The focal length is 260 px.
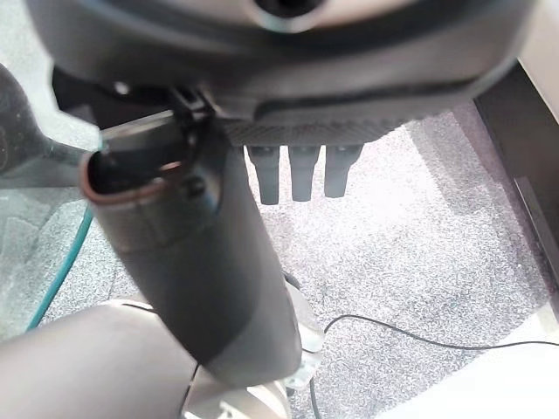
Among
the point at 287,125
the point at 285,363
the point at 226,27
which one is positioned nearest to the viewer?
the point at 226,27

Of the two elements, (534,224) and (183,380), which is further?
(534,224)

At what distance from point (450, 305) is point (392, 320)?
0.14 metres

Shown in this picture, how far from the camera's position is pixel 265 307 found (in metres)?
0.07

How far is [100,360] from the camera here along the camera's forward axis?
0.444 ft

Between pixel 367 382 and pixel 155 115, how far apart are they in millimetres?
672

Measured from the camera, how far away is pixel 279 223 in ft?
1.98

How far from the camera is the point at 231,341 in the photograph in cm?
7.3

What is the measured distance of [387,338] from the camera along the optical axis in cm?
58.1

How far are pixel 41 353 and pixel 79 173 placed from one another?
0.476 ft

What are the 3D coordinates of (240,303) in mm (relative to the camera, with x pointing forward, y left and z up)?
(68, 10, -22)

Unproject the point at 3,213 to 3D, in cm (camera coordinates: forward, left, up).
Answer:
(58.1, 62.3, 1.0)

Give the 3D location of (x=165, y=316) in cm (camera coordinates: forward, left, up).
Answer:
(6.7, 2.9, -2.5)

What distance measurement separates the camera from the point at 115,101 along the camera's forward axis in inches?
2.04

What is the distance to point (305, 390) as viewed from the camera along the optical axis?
0.56 m

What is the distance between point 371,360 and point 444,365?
16.2 cm

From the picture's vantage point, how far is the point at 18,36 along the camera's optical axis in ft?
2.17

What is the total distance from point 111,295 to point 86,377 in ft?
1.71

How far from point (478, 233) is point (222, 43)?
75.3cm

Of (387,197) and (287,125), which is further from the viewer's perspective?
(387,197)

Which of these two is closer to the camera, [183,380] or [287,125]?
[287,125]

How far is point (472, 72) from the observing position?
4.8 cm

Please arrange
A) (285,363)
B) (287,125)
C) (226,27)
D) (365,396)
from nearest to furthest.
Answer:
(226,27), (287,125), (285,363), (365,396)
